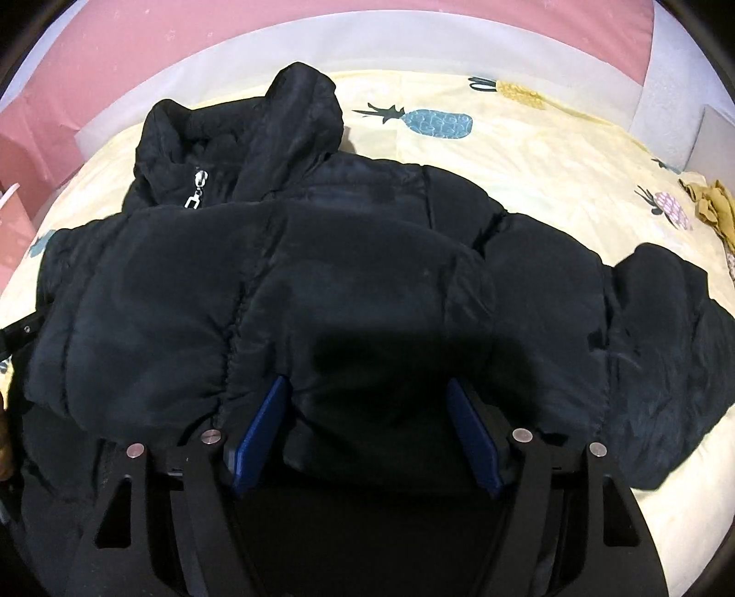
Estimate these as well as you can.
Which one is closer to the lens, the yellow bed sheet @ (542, 152) or the black puffer jacket @ (349, 285), in this image?

the black puffer jacket

In terms of distance from the camera, by what margin does the surface at (354, 198) exceed the surface at (222, 469)?

10 centimetres

Of the surface at (206, 127) and the surface at (547, 234), which sits deeper in the scene?

the surface at (206, 127)

I'm wondering how far the black puffer jacket @ (349, 285) is from the surface at (330, 186).

9 centimetres

Say how far the surface at (206, 127) is from the yellow bed sheet @ (542, 152).

45 centimetres

